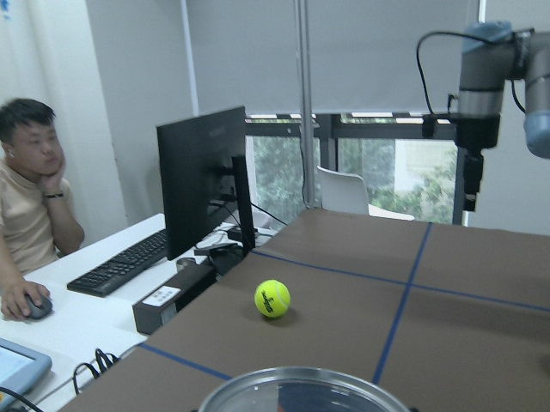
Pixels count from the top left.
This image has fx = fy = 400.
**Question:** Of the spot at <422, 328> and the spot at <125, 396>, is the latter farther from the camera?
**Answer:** no

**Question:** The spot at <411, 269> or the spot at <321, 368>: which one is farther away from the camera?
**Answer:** the spot at <411, 269>

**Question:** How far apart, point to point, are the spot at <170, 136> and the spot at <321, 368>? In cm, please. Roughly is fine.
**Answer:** ~52cm

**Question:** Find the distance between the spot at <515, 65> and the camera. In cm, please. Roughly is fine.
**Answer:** ~55cm

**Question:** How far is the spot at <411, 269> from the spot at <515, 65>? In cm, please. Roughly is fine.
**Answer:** ~43cm

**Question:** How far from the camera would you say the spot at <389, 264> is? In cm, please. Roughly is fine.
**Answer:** ~84cm

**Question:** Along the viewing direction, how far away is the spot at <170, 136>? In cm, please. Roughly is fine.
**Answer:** ~80cm

